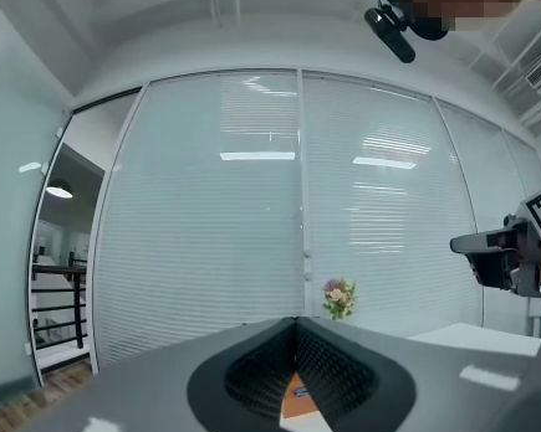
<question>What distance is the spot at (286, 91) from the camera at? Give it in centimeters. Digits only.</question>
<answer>107.9</answer>
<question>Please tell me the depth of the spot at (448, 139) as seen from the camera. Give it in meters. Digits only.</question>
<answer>0.951</answer>
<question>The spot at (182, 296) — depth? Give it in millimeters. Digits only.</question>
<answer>773</answer>
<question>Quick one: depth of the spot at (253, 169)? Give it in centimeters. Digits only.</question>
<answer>92.4</answer>
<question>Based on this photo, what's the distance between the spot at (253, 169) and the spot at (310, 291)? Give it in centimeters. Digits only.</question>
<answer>62.9</answer>
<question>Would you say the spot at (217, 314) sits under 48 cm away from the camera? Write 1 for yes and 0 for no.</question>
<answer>0</answer>
